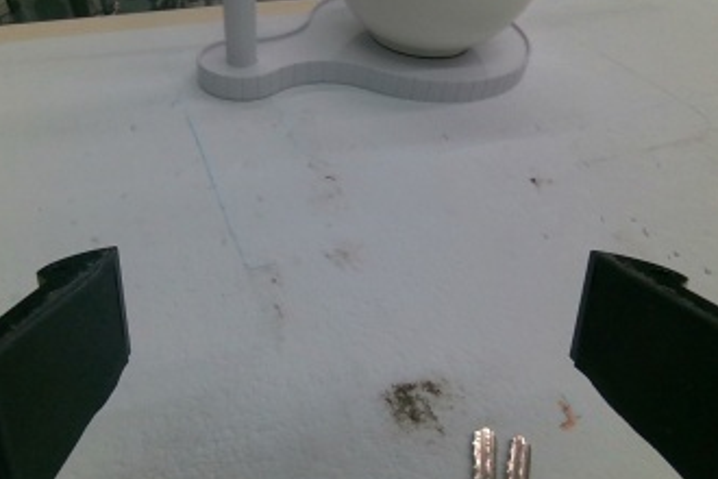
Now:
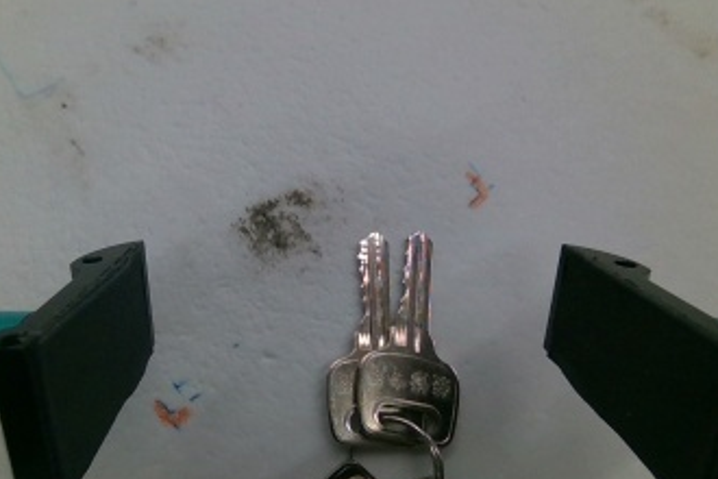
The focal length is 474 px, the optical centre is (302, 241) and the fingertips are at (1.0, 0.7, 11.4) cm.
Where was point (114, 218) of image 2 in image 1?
[296, 367]
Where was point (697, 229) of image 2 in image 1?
out of view
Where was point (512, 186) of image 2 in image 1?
[595, 420]
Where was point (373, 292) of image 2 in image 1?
[482, 473]
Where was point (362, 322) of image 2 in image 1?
out of view
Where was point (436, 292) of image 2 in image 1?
out of view
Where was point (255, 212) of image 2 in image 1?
[398, 389]
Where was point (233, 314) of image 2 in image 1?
[374, 461]
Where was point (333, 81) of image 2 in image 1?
[463, 309]
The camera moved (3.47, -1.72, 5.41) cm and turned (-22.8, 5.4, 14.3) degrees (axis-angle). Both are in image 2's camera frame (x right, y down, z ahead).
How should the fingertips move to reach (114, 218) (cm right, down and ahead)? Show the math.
Same point in image 1: (296, 367)
Lens distortion: small
Corrected for the turn = (296, 367) rotated by (22.8, -5.4, -14.3) degrees = (259, 180)
Parallax in x = 259 − 114 = 145 px
Pixels from centre = 259 − 302 = -43 px
Depth = (focal length × move right − pixels from centre × move ahead) / parallax = (474 × 3.47 − (-43) × 5.41) / 145 = (1644.78 − (-232.63)) / 145 = 1877.41 / 145 = 12.9 cm
Right of the camera = (x − centre x) × depth / focal length = (114 − 302) × 12.9 / 474 = -5.1 cm
Down from the camera = (y − centre y) × depth / focal length = (218 − 241) × 12.9 / 474 = -0.6 cm
Offset = (right, down, depth) − fingertips = (-5.1, -0.6, 12.9) − (1.0, 0.7, 11.4) = (-6.1, -1.3, 1.5) cm
Between the fingers? no
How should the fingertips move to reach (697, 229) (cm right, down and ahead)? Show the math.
Same point in image 1: out of view, so can't triangulate
Depth ≈ 12.9 cm
Right of the camera ≈ 10.9 cm
Down from the camera ≈ -0.3 cm
Offset = (right, down, depth) − fingertips = (10.9, -0.3, 12.9) − (1.0, 0.7, 11.4) = (9.9, -1.0, 1.5) cm
Between the fingers? no
